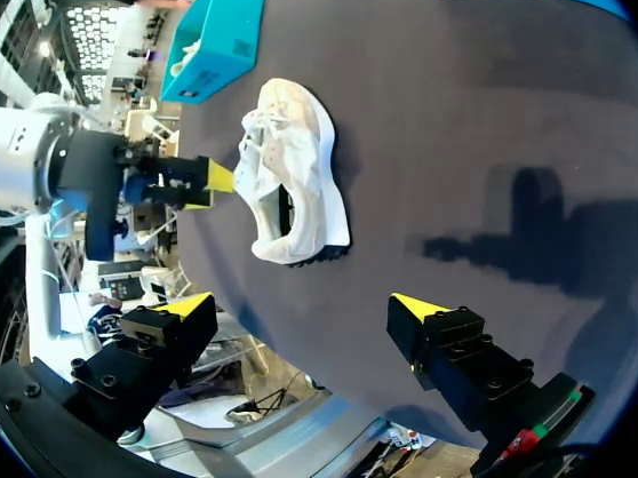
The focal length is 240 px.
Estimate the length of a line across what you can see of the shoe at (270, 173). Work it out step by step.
True span ≈ 12.8 cm
Endpoints: (234, 179), (329, 165)
Span in pixels = √((329 - 234)² + (179 - 165)²) = 96 px
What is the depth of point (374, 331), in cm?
29.9
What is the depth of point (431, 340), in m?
0.064
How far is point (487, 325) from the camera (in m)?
0.188
